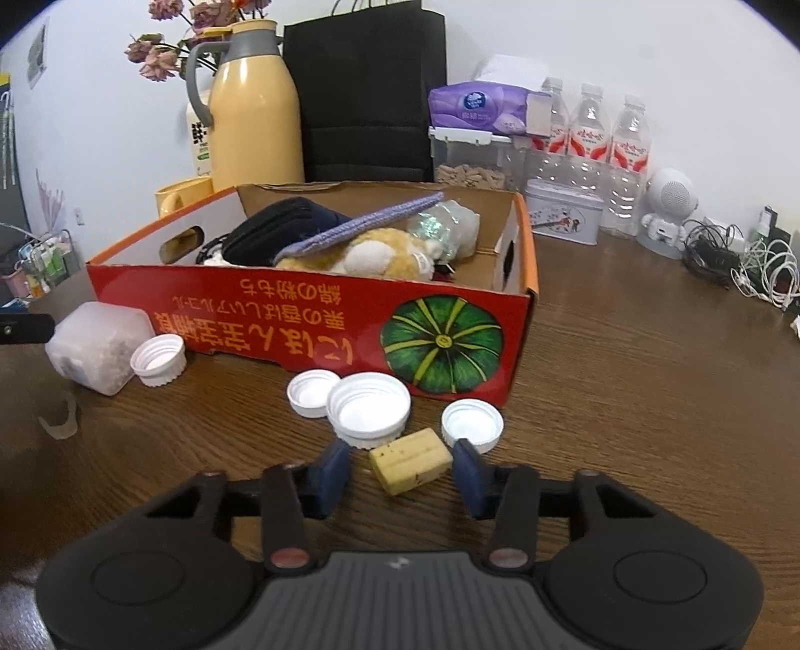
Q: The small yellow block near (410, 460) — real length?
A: 1.3 in
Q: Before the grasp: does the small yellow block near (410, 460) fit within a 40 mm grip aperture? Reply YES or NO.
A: YES
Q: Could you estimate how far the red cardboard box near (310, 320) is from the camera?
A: 7.3 in
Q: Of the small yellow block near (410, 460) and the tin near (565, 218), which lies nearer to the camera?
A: the small yellow block
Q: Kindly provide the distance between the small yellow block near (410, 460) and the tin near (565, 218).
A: 15.8 in
